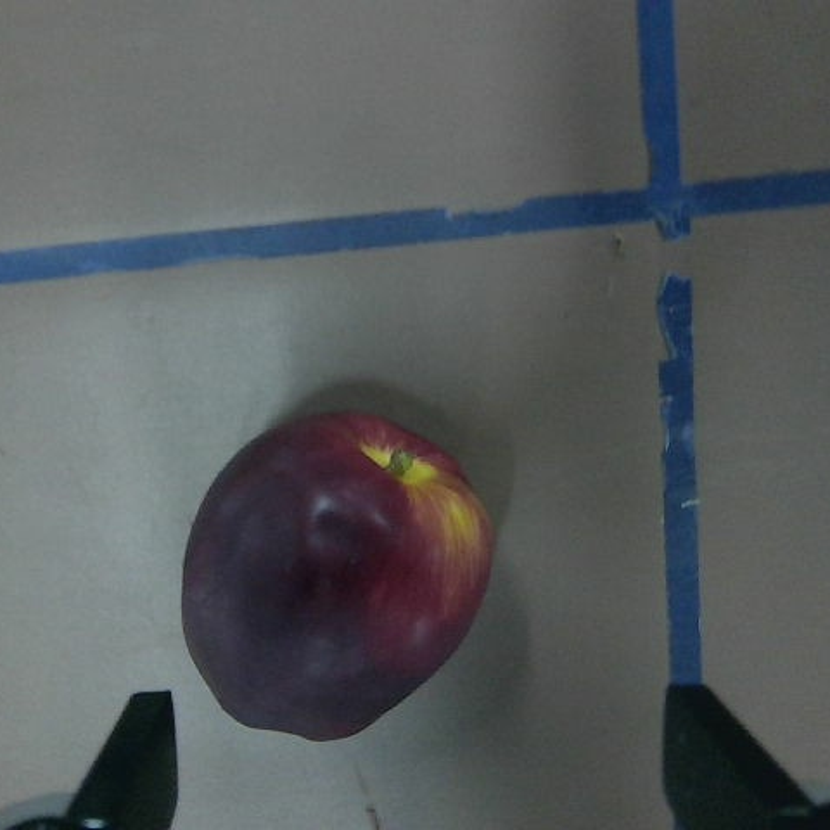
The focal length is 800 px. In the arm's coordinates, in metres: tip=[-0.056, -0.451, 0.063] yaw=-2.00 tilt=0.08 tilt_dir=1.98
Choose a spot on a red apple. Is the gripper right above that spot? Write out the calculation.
Red apple: at (334, 597)
Where the gripper would land: (412, 633)
Error right in the image ≈ -0.019 m
Error up in the image ≈ 0.010 m
Image right, in the arm's axes = (cos(yaw), sin(yaw)) = (cos(-2.00), sin(-2.00)) = (-0.416, -0.909)
Image up, in the arm's axes = (-sin(yaw), cos(yaw)) = (0.909, -0.416)
Move = error right × image right + error up × image up = -0.019 × (-0.416, -0.909) + 0.010 × (0.909, -0.416) = (0.017, 0.013) m
Goal = tip + move = (-0.056, -0.451) + (0.017, 0.013) = (-0.039, -0.438) m
Distance to move = √(0.017² + 0.013²) = 0.021 m
Lined up (within 0.02 m)? 0.021 ≥ 0.02, so no
